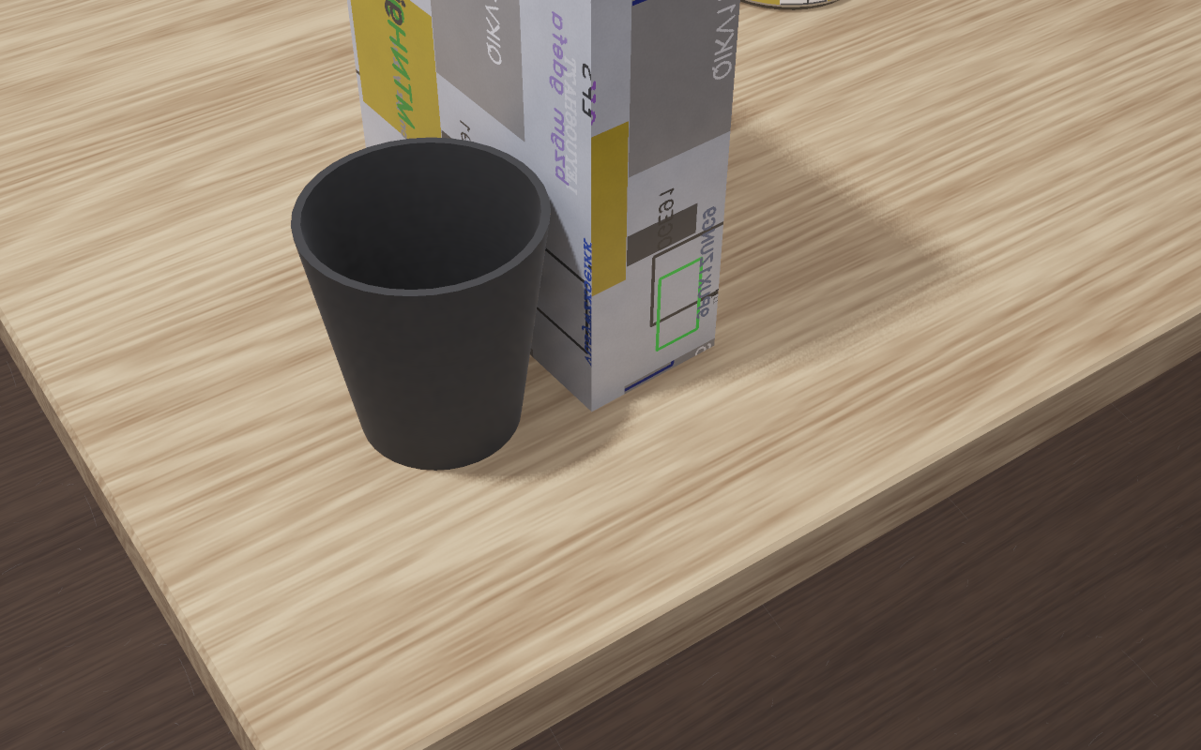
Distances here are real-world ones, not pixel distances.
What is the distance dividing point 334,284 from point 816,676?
3.676 ft

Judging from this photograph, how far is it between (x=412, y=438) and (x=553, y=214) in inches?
3.46

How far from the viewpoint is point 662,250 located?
50.4cm

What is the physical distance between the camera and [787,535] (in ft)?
1.612

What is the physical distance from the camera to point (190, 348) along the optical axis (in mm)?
556

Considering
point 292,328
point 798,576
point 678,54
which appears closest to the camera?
point 678,54

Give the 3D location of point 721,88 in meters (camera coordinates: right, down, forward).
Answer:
(0.038, -0.091, 0.475)

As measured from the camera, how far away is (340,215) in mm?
495

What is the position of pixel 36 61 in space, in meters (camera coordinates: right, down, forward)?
(-0.263, -0.146, 0.698)

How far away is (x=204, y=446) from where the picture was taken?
52.0 centimetres

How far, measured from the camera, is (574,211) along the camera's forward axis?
478mm

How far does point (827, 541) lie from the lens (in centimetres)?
50.6

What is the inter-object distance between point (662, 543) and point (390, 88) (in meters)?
0.198

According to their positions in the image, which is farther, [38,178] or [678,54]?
[38,178]

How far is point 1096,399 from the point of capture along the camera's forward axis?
566mm

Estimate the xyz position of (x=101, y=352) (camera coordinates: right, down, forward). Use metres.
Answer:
(-0.184, -0.009, 0.554)

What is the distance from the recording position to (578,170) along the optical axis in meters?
0.465

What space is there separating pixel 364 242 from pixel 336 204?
0.021 m

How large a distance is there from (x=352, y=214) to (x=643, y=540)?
14.5cm

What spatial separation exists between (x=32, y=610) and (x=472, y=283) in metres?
1.248

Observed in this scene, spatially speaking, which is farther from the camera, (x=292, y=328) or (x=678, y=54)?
(x=292, y=328)

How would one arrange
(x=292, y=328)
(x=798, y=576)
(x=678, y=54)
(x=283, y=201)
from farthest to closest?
(x=283, y=201) > (x=292, y=328) > (x=798, y=576) > (x=678, y=54)

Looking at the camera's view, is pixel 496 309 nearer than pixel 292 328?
Yes
